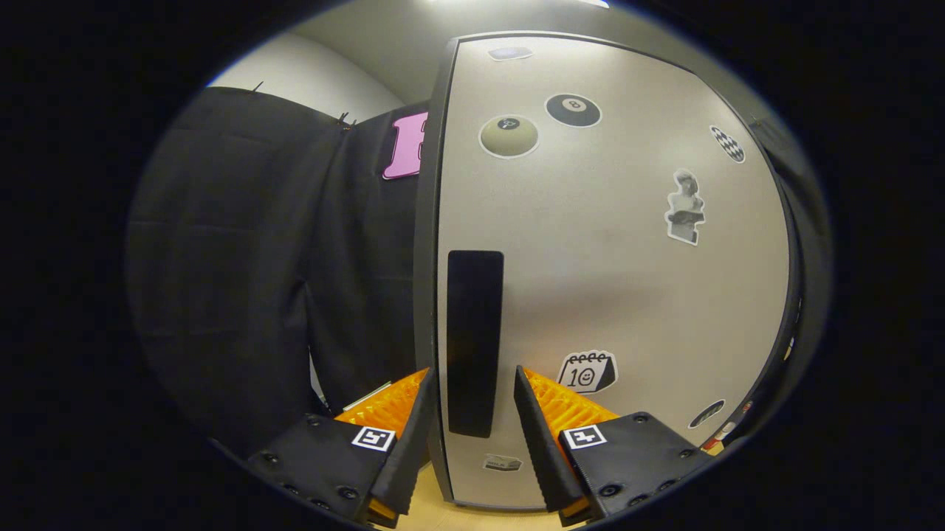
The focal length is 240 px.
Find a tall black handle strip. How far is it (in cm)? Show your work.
Pixel: (475, 342)
Edge pixels: (446, 342), (499, 344)
Size in pixels = sqrt((499 - 446)^2 + (344 - 342)^2) = 53 px
True size ≈ 3.4 cm
Depth = focal length * true size / size in pixels = 240 * 3.4 / 53 = 15.4 cm
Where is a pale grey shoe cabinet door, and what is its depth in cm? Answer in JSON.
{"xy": [620, 279], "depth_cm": 13.2}
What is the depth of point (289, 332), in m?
0.61
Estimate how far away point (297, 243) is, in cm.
73.2
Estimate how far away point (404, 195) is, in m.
0.68
